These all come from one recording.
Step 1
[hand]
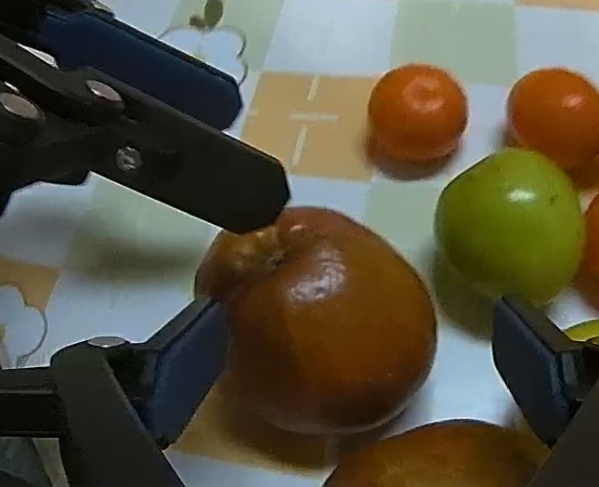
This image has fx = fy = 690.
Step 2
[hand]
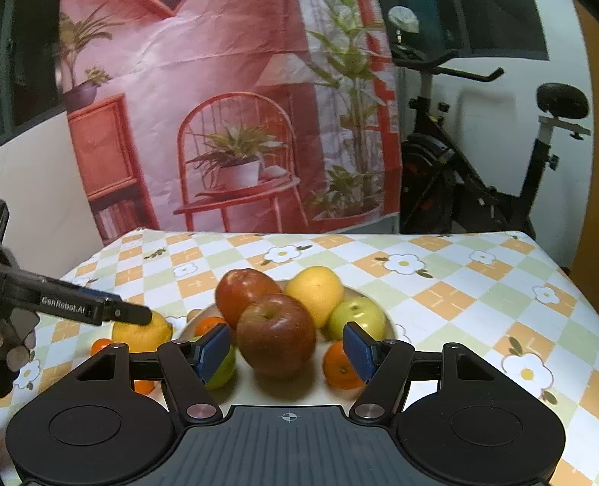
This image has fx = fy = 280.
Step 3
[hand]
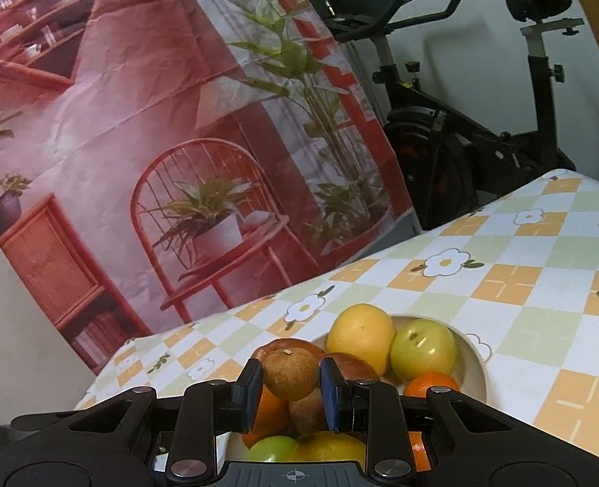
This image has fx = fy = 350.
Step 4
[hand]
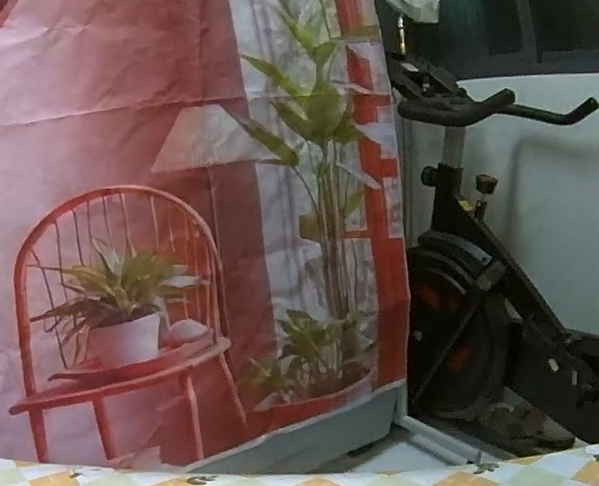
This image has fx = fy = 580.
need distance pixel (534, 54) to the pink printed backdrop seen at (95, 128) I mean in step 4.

1220 mm

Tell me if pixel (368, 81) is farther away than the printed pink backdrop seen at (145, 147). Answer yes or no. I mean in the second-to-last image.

yes

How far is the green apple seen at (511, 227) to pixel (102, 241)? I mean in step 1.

150 mm

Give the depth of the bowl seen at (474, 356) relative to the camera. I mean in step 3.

189 mm

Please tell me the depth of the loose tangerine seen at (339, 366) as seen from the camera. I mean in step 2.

183 mm

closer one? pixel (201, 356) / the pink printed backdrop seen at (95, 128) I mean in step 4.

the pink printed backdrop seen at (95, 128)

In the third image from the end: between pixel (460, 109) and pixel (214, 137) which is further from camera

pixel (460, 109)

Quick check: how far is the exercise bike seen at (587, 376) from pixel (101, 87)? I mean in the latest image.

1100 mm

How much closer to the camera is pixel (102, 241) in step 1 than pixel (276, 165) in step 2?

716 mm

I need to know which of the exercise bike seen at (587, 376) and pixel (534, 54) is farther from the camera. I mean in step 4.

pixel (534, 54)

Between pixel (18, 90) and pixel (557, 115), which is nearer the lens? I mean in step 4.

pixel (18, 90)

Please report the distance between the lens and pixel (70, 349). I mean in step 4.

960 mm

